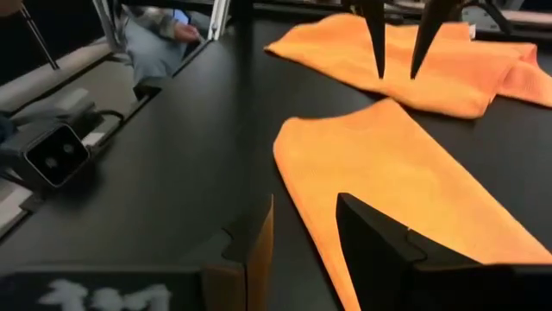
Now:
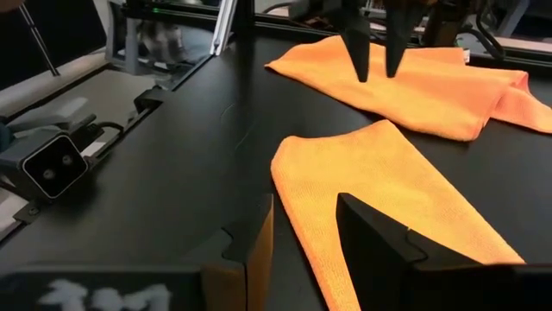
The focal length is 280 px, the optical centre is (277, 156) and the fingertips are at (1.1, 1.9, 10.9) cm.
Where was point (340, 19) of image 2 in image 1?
out of view
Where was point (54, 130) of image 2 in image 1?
[55, 119]
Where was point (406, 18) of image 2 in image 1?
out of view
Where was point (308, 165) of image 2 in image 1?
[311, 146]
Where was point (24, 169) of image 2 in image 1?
[26, 158]
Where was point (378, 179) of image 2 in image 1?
[383, 160]
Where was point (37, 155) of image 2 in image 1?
[39, 144]
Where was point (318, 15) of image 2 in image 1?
out of view
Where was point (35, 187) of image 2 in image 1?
[39, 176]
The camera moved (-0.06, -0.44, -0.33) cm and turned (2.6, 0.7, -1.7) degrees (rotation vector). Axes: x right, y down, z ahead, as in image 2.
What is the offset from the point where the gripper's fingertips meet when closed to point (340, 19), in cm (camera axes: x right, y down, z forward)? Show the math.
Same point in image 1: out of view, so can't triangulate
Estimated depth ≈ 27.4 cm
Right of the camera = (x - centre x) × depth / focal length = (340 - 277) × 27.4 / 280 = 6.2 cm
Down from the camera = (y - centre y) × depth / focal length = (19 - 156) × 27.4 / 280 = -13.4 cm
Offset = (right, down, depth) - fingertips = (6.2, -13.4, 27.4) - (1.1, 1.9, 10.9) = (5.1, -15.3, 16.5) cm
Between the fingers? no
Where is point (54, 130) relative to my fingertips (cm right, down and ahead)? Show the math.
Same point in image 1: (55, 119)
Lens distortion: small
Without the rotation = (55, 119) rotated by (-2.6, -0.7, 1.7) degrees = (52, 125)
Parallax in y = 125 - 130 = -5 px, too small to triangulate
Estimated depth ≈ 23.5 cm
Right of the camera ≈ -19.0 cm
Down from the camera ≈ -2.2 cm
Offset = (right, down, depth) - fingertips = (-19.0, -2.2, 23.5) - (1.1, 1.9, 10.9) = (-20.1, -4.1, 12.6) cm
Between the fingers? no
